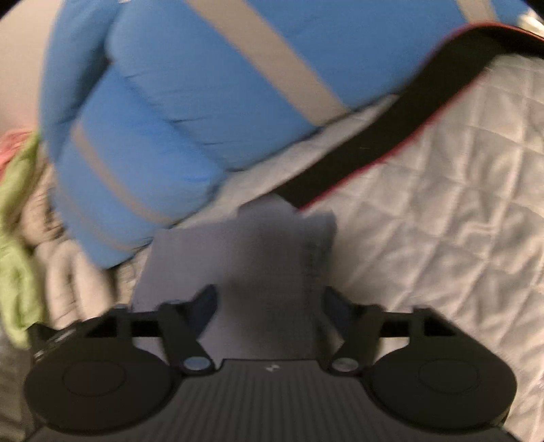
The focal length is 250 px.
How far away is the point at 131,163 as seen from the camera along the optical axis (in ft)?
1.25

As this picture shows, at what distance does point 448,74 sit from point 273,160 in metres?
0.24

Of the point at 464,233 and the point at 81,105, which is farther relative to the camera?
the point at 81,105

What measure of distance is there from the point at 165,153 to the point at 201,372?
380 mm

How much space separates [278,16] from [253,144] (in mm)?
171

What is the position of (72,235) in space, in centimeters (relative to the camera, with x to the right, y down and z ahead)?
(-59.6, 1.7, 59.2)

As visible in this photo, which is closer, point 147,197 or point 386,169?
point 386,169

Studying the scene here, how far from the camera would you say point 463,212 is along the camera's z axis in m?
0.14

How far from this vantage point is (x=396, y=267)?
17.9 cm

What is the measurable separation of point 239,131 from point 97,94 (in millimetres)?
299

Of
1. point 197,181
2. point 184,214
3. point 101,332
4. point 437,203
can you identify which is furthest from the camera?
point 184,214

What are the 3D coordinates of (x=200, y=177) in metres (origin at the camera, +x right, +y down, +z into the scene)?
(-0.110, -0.082, 0.387)

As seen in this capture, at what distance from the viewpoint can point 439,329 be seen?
69mm

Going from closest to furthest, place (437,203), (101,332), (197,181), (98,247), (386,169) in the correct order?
(101,332) → (437,203) → (386,169) → (197,181) → (98,247)

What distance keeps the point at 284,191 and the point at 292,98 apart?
0.11 metres

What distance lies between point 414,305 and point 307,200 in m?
0.16

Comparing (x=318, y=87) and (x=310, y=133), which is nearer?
(x=318, y=87)

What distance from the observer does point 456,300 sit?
0.13 metres

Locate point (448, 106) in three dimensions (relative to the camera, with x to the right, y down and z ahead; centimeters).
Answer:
(15.0, -10.3, 15.2)

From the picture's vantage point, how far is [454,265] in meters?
0.14

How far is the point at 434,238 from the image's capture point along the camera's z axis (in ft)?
0.53

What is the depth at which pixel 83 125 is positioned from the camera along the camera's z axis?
35.8 centimetres

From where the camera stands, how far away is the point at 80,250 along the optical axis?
62.4 centimetres
